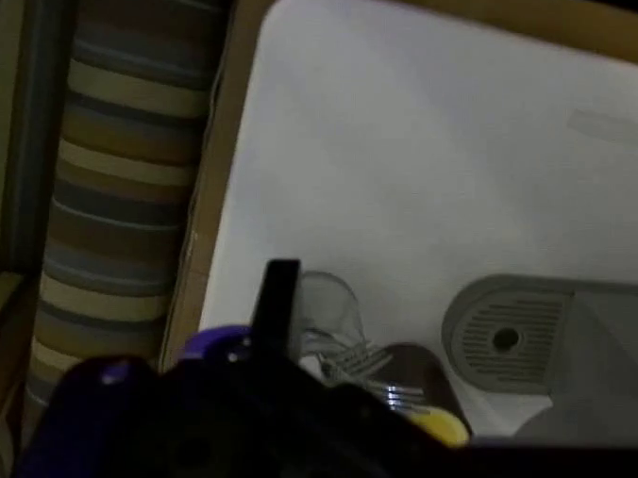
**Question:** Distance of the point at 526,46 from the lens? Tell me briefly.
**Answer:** The point at 526,46 lies at roughly 56 centimeters from the camera.

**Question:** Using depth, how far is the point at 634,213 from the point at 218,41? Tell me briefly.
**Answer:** distance from the point at 634,213 to the point at 218,41 is roughly 41 centimeters

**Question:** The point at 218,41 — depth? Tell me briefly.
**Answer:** The z-distance from the camera to the point at 218,41 is 62 centimeters.

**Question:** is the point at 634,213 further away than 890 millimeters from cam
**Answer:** no

